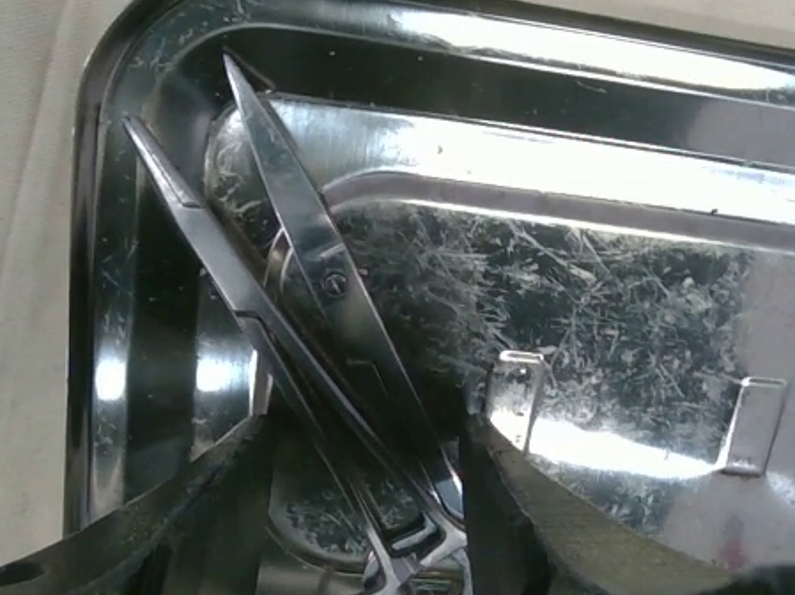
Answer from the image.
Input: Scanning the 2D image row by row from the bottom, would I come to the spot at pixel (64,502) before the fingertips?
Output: Yes.
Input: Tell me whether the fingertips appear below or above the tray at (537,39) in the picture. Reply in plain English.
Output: The fingertips appear below the tray at (537,39) in the picture.
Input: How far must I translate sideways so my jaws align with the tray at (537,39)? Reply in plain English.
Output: From here, 3.4 centimeters to the right.
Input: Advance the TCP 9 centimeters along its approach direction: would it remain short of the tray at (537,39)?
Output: no
